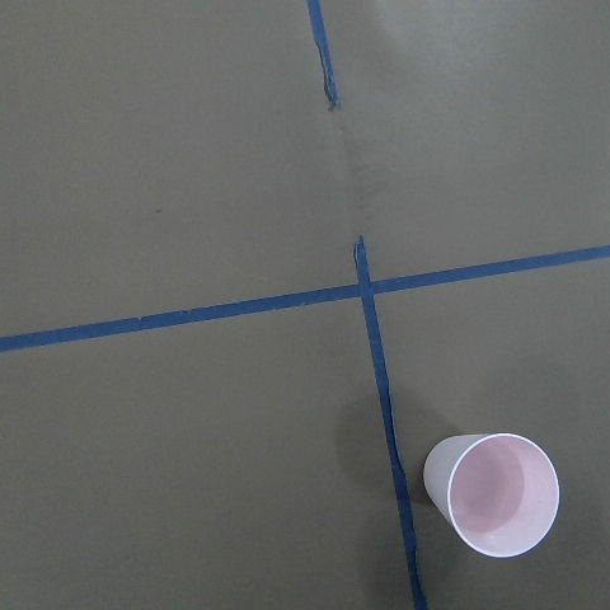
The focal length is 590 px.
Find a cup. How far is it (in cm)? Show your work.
Pixel: (493, 486)
Edges: (491, 433), (491, 555)
Apparent span = 555 - 433 = 122 px
Real span ~ 8.2 cm
Depth = focal length * real span / apparent span = 590 * 8.2 / 122 = 39.7 cm
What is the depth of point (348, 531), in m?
0.407
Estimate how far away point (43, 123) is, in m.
0.394
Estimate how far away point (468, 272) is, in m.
0.436
